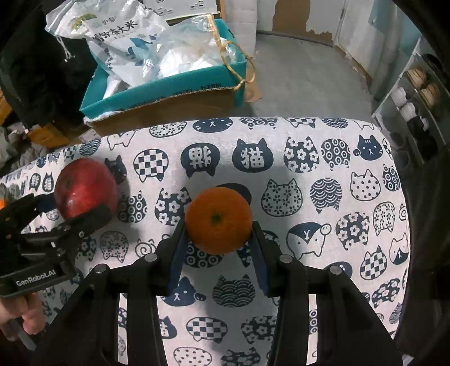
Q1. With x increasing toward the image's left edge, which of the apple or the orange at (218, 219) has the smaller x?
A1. The orange

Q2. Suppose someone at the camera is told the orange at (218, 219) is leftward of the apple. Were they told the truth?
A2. No

